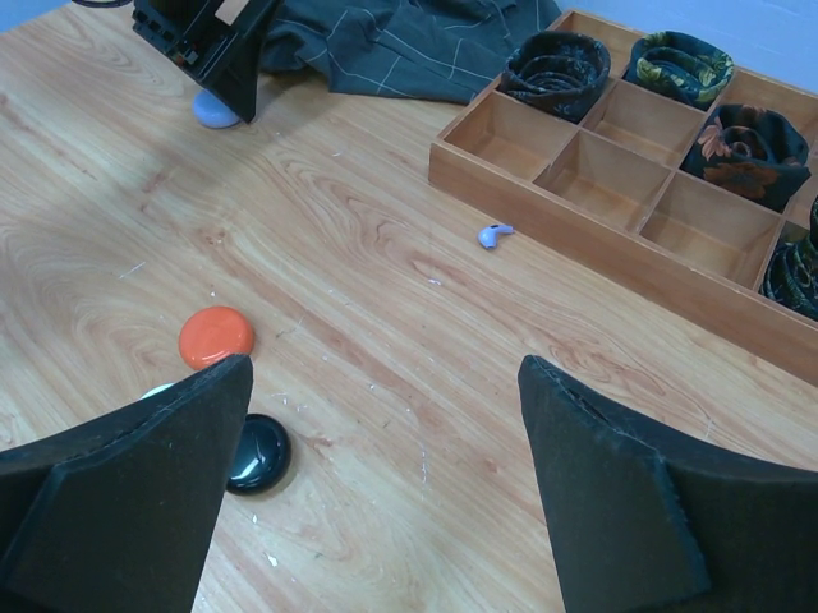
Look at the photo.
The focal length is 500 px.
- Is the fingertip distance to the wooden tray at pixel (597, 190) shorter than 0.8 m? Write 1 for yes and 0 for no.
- 1
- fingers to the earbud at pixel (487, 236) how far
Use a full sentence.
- The separation between the fingertips and the earbud at pixel (487, 236) measures 0.269 m.
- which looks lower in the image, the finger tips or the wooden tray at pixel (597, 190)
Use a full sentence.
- The finger tips are lower in the image.
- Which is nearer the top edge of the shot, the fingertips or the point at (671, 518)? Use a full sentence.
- The fingertips are nearer the top of the shot than the point at (671, 518).
